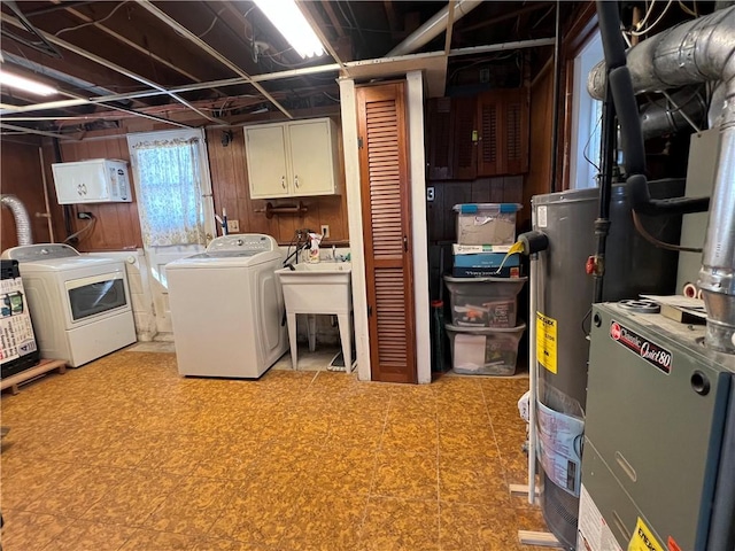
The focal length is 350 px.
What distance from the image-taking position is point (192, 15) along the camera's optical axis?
2.37 metres

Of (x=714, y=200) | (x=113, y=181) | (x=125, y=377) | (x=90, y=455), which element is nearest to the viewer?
(x=714, y=200)

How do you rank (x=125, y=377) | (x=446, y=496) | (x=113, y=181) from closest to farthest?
(x=446, y=496) → (x=125, y=377) → (x=113, y=181)

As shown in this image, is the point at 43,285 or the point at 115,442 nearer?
the point at 115,442

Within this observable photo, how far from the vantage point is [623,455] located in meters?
0.84

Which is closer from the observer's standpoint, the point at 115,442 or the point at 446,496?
the point at 446,496

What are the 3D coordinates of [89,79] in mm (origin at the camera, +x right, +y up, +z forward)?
(-2264, 1592, 2834)

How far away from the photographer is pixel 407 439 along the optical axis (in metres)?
2.04

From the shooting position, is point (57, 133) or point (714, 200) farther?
point (57, 133)

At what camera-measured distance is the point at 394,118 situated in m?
2.39

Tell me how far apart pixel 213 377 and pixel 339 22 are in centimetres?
287

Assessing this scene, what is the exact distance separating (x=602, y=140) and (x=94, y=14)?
281 centimetres

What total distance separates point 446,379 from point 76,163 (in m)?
4.30

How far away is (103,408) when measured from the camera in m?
2.57

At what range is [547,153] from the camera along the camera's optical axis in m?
2.47

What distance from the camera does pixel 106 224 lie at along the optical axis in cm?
402

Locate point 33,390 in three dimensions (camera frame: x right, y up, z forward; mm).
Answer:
(-2781, -962, 2906)

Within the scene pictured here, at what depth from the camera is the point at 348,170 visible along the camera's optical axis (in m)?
2.53

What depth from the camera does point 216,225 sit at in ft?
12.2

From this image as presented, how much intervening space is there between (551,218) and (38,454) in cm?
304

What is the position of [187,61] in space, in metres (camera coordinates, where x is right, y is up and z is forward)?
(-1.49, 1.78, 2.89)

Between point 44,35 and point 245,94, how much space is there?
1712mm

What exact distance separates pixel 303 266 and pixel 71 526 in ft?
7.40
